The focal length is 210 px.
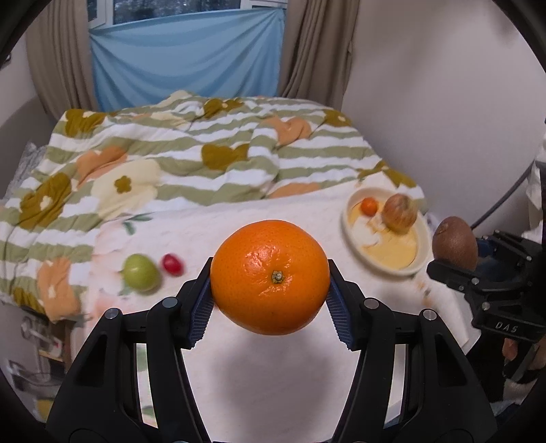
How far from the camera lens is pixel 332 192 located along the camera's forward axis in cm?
44.6

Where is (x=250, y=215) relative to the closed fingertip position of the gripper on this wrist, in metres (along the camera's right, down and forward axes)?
(-0.038, -0.023, 0.236)

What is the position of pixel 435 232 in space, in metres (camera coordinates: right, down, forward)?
(0.141, 0.021, 0.139)

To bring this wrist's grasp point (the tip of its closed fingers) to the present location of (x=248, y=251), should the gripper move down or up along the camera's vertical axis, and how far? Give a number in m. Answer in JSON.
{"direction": "up", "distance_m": 0.017}

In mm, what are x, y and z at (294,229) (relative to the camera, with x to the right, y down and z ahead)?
(11, 10, 98)

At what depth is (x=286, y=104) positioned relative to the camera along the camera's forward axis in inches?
44.34

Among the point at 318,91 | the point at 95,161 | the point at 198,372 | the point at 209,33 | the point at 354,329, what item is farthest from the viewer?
the point at 318,91

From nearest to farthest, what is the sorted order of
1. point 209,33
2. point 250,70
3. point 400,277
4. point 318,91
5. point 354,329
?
point 354,329 → point 400,277 → point 209,33 → point 250,70 → point 318,91

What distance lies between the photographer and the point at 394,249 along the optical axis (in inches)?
13.45

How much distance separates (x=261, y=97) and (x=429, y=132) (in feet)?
3.161

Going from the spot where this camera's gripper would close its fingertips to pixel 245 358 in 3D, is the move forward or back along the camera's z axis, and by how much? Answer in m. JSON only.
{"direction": "forward", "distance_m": 0.087}

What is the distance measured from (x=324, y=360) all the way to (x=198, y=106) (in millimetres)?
1150

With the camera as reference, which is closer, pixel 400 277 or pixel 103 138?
pixel 400 277

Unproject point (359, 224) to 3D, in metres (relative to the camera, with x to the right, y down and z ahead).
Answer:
(0.164, 0.030, 0.371)

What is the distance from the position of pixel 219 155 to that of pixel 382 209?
1.776 ft

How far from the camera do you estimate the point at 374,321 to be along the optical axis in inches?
2.48

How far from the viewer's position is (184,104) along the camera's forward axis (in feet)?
3.114

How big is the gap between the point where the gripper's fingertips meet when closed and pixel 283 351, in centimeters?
18.1

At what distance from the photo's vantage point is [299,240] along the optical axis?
0.303ft

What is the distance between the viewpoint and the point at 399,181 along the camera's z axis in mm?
616

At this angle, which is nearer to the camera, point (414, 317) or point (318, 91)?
point (414, 317)

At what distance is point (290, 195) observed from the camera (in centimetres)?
60.6

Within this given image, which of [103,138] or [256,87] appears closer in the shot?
[103,138]

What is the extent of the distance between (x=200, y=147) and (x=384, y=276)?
0.681 m

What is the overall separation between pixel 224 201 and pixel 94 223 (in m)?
0.457

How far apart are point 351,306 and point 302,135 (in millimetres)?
912

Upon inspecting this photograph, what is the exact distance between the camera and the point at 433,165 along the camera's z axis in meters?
0.714
